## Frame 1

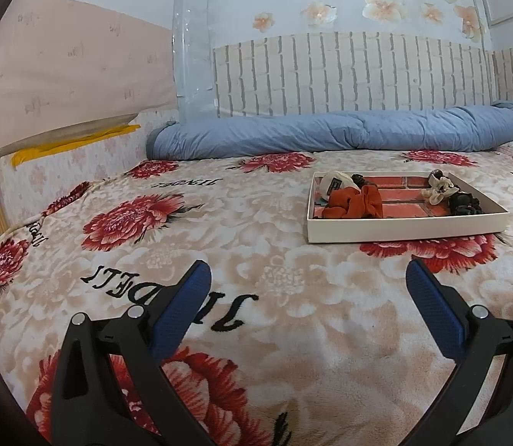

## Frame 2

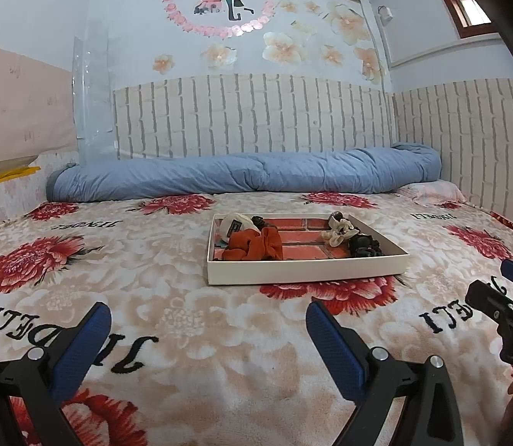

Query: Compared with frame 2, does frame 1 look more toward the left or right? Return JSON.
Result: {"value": "left"}
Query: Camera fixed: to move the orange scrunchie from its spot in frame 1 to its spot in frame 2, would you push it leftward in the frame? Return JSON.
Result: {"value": "yes"}
